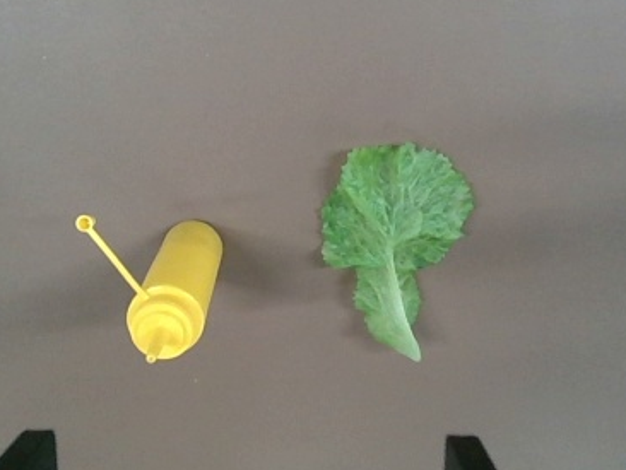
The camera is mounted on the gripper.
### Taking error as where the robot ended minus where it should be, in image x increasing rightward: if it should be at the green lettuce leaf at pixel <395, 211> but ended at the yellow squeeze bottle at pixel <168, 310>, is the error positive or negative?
negative

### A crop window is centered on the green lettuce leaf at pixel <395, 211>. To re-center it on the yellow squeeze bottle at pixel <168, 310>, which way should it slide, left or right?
left

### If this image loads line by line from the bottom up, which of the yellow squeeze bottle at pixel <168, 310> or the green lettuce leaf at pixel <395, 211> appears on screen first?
the yellow squeeze bottle

